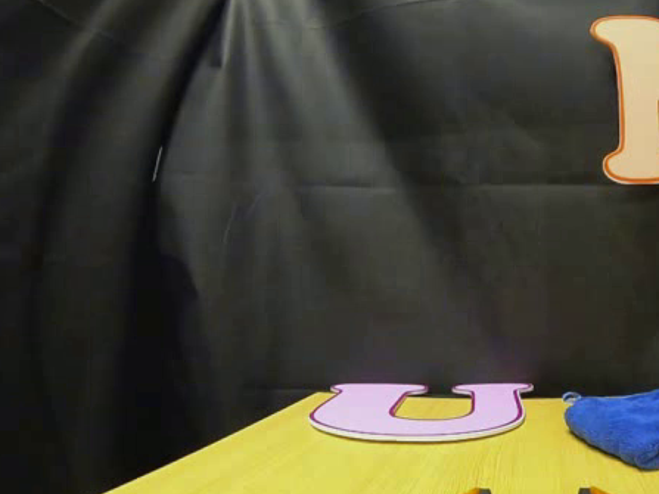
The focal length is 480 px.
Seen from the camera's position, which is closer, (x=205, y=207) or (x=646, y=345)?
(x=646, y=345)

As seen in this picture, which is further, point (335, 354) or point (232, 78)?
point (232, 78)

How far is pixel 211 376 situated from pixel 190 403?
7.1cm

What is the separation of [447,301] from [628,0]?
64.7cm

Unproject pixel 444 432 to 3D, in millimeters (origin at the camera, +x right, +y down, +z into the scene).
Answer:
(113, 230, 472)

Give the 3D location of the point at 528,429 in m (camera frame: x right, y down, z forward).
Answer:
(0.213, 0.240, 0.467)

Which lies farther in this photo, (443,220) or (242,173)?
(242,173)

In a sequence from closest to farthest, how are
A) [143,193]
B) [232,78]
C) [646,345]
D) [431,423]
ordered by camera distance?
1. [431,423]
2. [646,345]
3. [143,193]
4. [232,78]

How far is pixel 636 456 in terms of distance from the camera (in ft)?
0.988

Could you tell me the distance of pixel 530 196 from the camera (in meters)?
0.654

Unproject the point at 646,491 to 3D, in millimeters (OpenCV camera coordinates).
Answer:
(224, 221, 257)

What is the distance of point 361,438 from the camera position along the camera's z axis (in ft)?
1.613

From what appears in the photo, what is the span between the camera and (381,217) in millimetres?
757

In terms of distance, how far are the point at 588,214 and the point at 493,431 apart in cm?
38.5

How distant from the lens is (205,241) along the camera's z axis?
0.788 m

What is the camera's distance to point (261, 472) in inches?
15.77

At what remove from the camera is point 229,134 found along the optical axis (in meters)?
0.818

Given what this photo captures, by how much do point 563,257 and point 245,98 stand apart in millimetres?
634

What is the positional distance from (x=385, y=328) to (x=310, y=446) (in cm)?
30.6

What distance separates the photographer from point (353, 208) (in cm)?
77.2

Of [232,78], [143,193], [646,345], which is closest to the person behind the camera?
[646,345]

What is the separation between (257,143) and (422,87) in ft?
0.982

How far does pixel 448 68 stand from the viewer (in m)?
0.717
